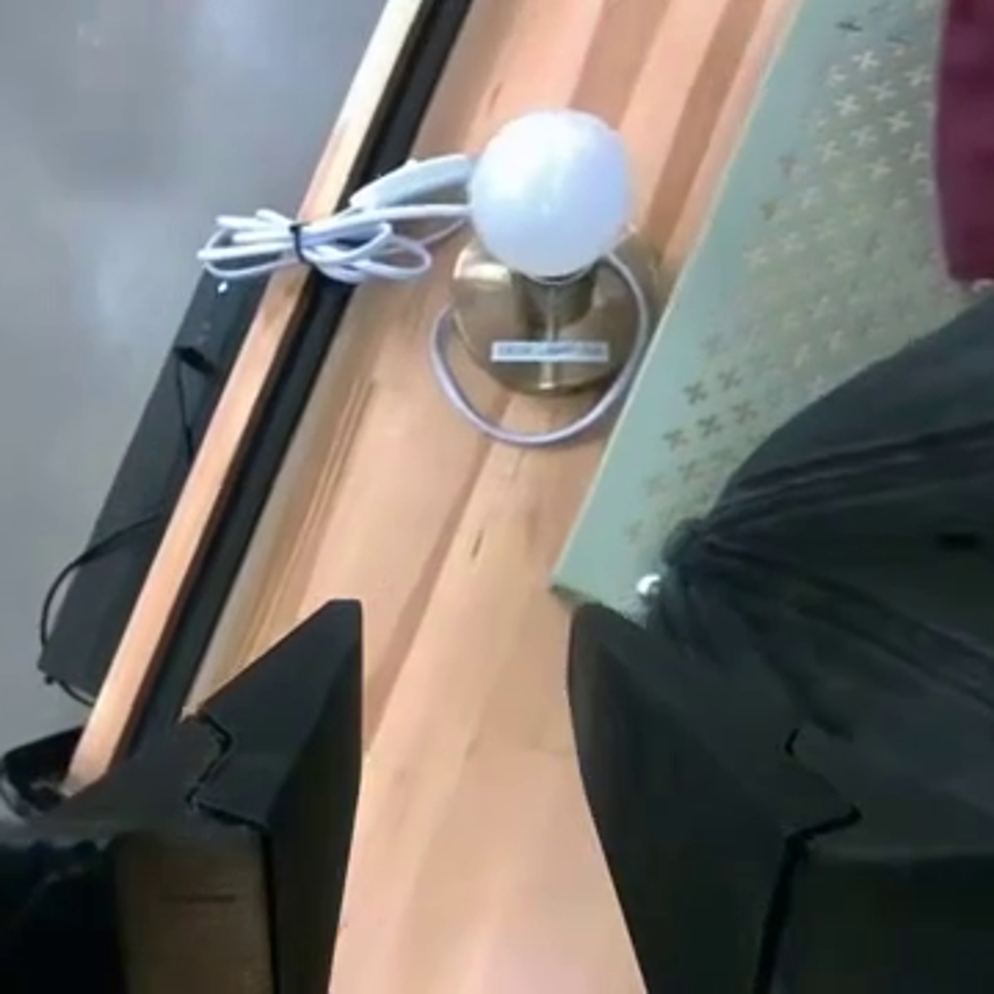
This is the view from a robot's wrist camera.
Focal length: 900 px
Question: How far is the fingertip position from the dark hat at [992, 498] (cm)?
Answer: 16.9 centimetres.

